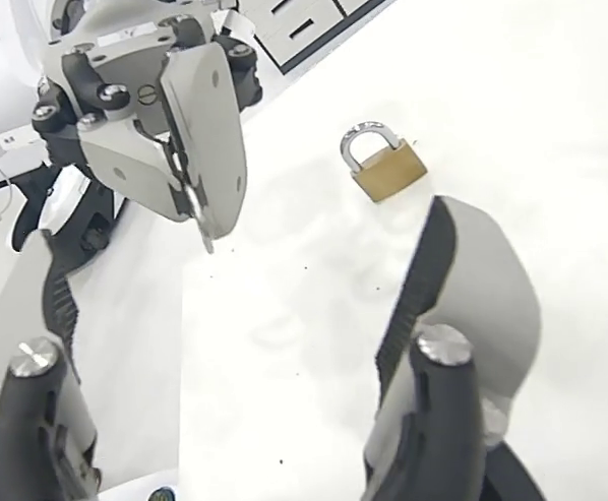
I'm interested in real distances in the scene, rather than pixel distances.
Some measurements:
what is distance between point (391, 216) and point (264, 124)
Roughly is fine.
26 cm
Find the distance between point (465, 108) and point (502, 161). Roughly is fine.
7 cm
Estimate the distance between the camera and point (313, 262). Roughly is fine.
38 cm
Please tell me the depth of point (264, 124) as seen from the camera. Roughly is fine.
56 cm
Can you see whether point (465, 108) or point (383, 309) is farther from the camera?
point (465, 108)
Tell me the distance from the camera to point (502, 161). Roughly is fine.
33 cm
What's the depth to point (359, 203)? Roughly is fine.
39 cm
